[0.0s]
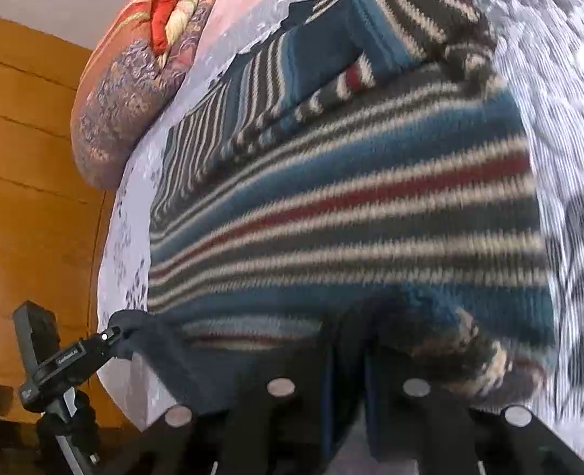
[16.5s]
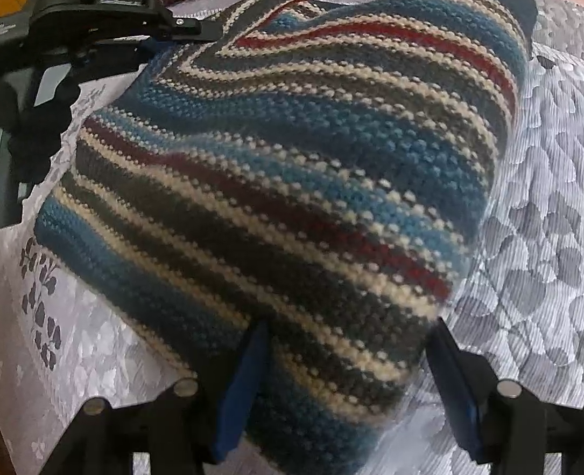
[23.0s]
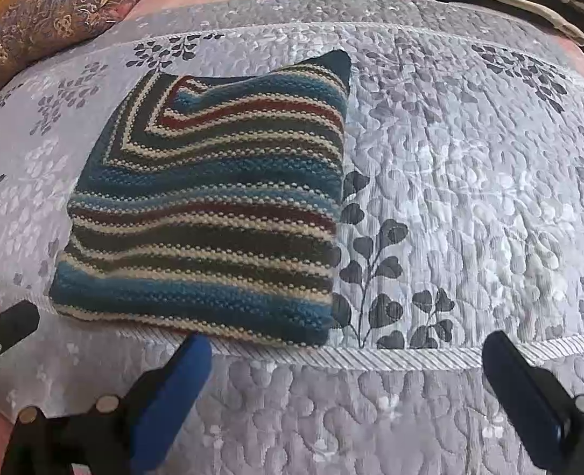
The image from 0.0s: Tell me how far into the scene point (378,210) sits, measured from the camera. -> About 20.0 centimetres
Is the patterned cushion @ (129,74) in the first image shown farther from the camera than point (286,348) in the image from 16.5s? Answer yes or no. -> Yes
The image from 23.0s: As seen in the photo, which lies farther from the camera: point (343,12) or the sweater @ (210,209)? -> Point (343,12)
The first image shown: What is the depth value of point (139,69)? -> About 62.7 centimetres
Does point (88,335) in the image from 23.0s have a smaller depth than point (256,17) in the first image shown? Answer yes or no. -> Yes
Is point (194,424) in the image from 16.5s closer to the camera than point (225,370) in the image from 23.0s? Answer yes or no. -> Yes
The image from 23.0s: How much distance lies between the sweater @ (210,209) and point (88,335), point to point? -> About 19.7 centimetres
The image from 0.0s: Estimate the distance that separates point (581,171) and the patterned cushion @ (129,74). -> About 81.8 centimetres
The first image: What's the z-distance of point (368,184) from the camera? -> About 20.9 centimetres
